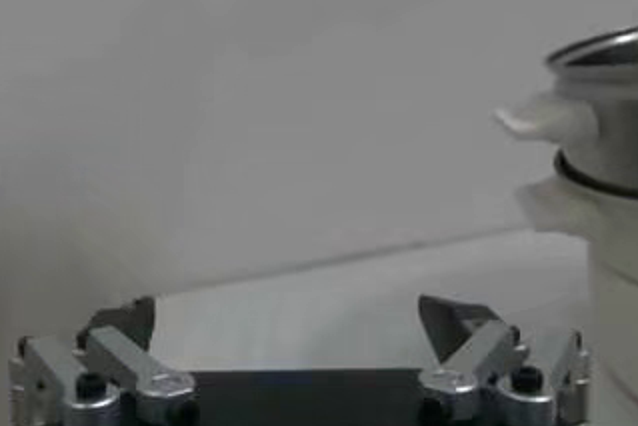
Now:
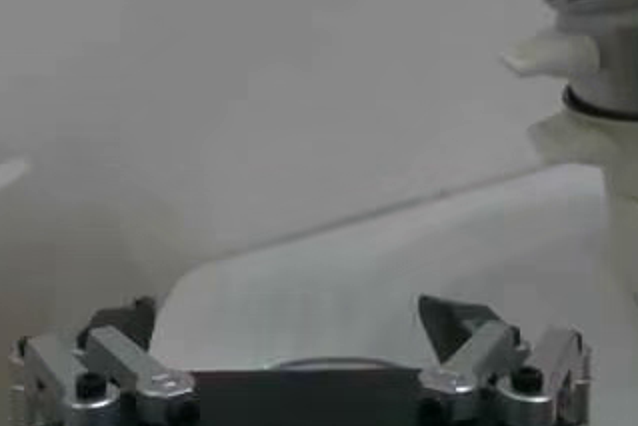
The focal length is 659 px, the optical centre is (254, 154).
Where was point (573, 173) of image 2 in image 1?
[552, 237]
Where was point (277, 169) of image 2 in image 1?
[253, 203]
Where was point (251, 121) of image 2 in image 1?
[231, 151]
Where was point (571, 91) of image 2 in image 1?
[563, 157]
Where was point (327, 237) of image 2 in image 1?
[297, 278]
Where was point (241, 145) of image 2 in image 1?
[218, 175]
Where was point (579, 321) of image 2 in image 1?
hidden
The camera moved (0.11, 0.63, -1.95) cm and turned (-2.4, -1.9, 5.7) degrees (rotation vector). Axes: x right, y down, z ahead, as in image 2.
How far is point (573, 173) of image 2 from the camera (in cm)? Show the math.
Same point in image 1: (552, 237)
Lens distortion: small
Without the rotation = (552, 237) rotated by (2.4, 1.9, -5.7) degrees = (583, 179)
Shift in x = 583 - 573 = 10 px
Pixels from centre = 583 - 254 = 329 px
Depth = (focal length · move right - pixels from centre · move ahead) / shift = (659 · 0.11 - 329 · (-1.95)) / 10 = (72.49 - (-641.55)) / 10 = 714.04 / 10 = 71.4 cm
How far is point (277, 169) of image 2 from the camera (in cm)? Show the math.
Same point in image 1: (253, 203)
Lens distortion: small
Without the rotation = (253, 203) rotated by (2.4, 1.9, -5.7) degrees = (278, 174)
Shift in y = 174 - 169 = 5 px, too small to triangulate
Estimated depth ≈ 79.4 cm
